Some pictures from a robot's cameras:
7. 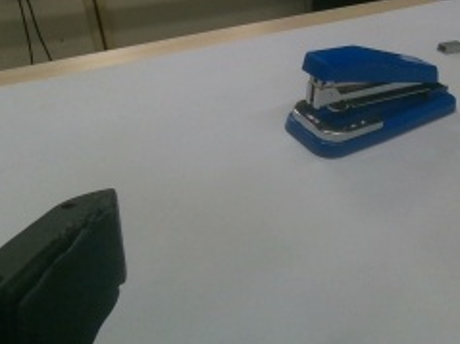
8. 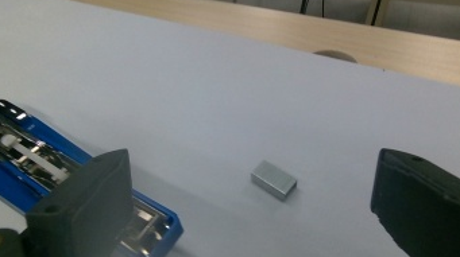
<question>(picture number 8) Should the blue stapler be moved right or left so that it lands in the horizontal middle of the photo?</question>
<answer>Right.</answer>
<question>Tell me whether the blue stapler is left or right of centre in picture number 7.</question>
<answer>Right.</answer>
